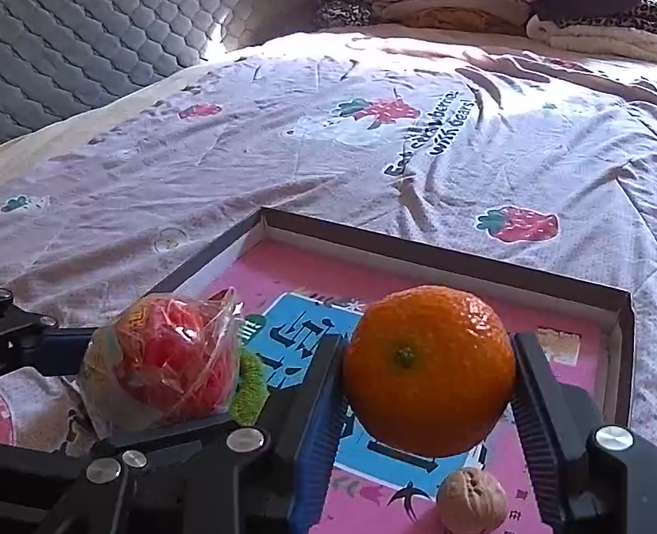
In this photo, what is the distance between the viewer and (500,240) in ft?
1.303

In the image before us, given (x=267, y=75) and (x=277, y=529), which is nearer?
(x=277, y=529)

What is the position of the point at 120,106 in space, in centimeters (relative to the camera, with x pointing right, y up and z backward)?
(-37.3, 26.2, -76.3)

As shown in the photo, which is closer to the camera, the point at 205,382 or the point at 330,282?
the point at 205,382

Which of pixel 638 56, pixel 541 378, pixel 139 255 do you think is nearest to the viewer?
pixel 541 378

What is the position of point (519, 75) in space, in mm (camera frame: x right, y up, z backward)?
(311, 319, -723)

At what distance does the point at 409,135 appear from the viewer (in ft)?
1.845

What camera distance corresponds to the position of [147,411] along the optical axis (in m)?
0.143

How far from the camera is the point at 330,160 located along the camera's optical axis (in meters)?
0.529

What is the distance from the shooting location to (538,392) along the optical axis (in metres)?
0.088

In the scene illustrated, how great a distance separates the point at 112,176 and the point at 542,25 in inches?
39.73

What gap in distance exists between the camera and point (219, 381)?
154mm

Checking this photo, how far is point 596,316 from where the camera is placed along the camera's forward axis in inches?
11.66

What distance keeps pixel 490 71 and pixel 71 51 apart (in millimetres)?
762

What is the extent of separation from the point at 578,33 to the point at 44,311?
1.150 metres

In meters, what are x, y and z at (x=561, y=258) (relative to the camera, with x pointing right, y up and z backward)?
(0.189, 0.005, -0.367)

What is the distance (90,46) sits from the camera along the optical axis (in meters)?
0.773

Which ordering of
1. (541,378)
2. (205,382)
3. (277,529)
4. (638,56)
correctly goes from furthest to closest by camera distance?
(638,56), (205,382), (541,378), (277,529)

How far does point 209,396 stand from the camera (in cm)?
15.1

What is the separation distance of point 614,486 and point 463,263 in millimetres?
285

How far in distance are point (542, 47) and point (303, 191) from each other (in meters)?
0.838

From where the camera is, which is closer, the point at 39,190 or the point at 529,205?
the point at 529,205

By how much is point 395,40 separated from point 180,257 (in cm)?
72.7
